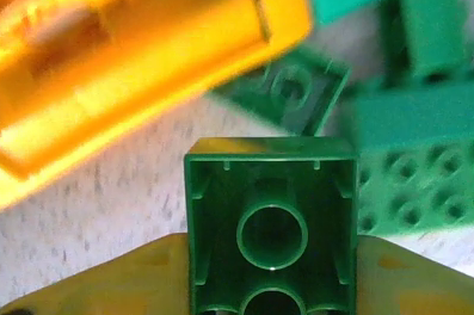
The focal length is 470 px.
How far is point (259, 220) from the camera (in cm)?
8.6
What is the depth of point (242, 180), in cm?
8.6
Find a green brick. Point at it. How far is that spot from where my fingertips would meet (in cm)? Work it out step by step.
Where the fingertips would meet: at (272, 264), depth ≈ 9.3 cm
Green brick: at (270, 201), depth ≈ 7.8 cm
Ahead = object depth − fingertip depth = 7.8 − 9.3 = -1.5 cm
Right of the fingertips ≈ -0.1 cm
Down from the fingertips ≈ -1.6 cm
Total distance = √(ahead² + right² + down²) = √((-1.5)² + (-0.1)² + (-1.6)²) = 2.2 cm
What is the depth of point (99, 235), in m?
0.178
